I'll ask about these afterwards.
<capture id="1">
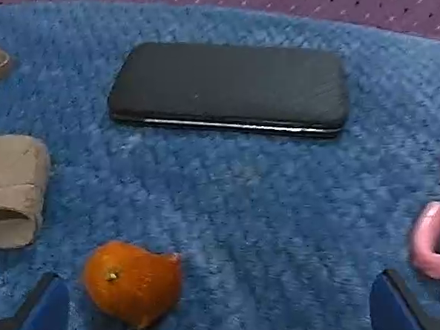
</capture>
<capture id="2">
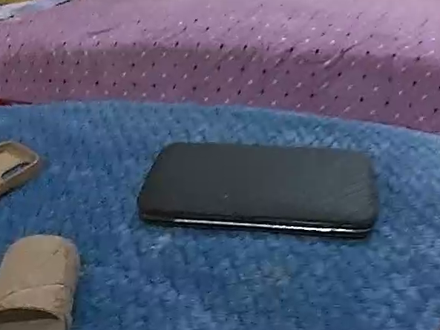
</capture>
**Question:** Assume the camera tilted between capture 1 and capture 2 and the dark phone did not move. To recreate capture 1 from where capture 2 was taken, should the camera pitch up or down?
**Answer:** Down.

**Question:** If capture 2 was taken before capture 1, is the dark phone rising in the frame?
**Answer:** Yes.

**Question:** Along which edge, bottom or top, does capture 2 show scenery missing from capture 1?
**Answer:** Top.

